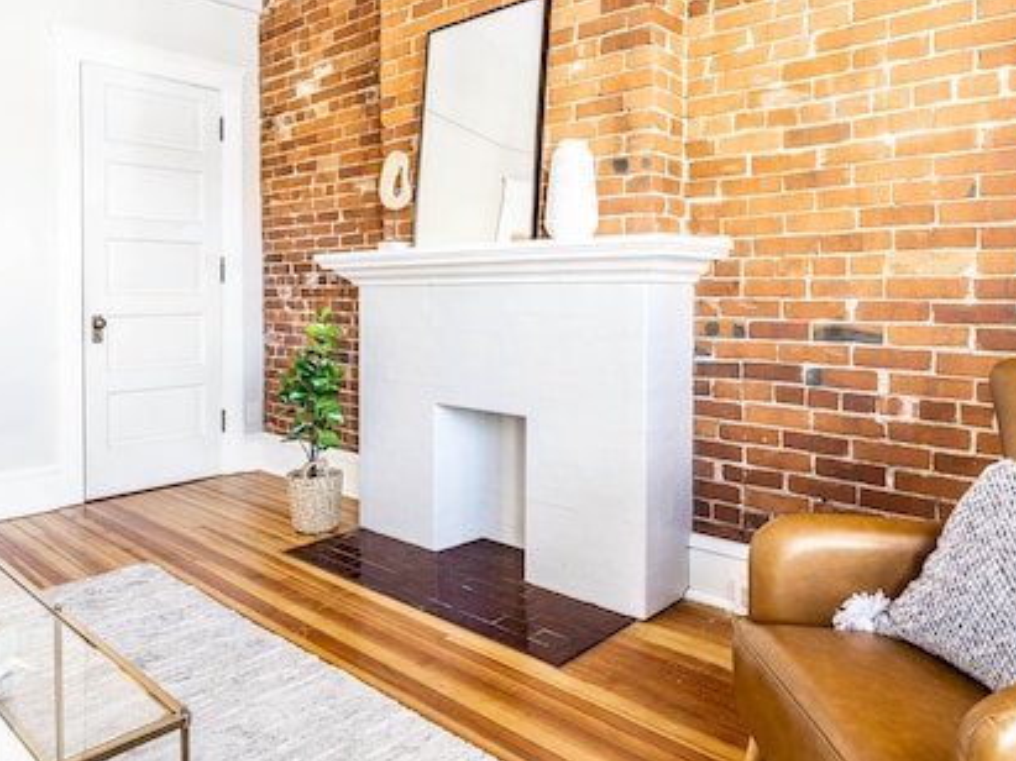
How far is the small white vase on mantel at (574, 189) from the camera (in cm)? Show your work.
Edge pixels: (571, 138), (571, 241)
Real span ~ 34.7 cm
Span in the image = 241 - 138 = 103 px
Focal length ~ 780 px
Distance = focal length * real span / span in the image = 780 * 34.7 / 103 = 262.8 cm
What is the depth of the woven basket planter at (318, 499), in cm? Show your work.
Edge pixels: (314, 465), (314, 535)
Real span ~ 30.6 cm
Span in the image = 535 - 465 = 70 px
Distance = focal length * real span / span in the image = 780 * 30.6 / 70 = 341.0 cm
